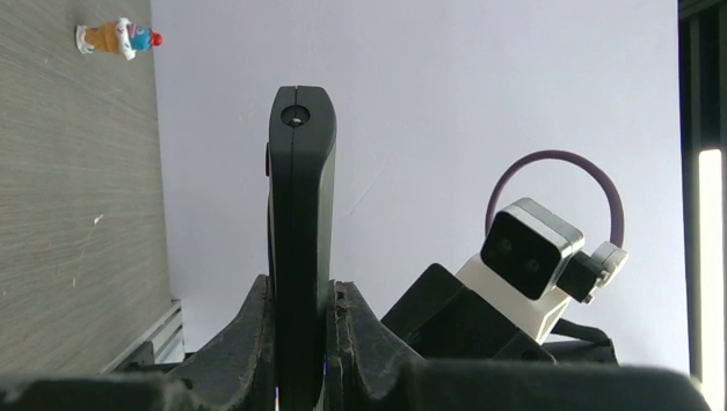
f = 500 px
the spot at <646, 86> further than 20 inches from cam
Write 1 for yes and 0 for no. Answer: 1
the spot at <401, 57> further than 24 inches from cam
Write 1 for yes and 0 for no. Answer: 1
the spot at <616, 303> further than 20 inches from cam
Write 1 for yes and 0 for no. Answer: 1
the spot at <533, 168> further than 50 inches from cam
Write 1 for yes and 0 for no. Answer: 0
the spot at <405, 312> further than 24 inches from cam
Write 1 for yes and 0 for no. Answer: 0
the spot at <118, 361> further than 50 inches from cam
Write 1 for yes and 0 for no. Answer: 0
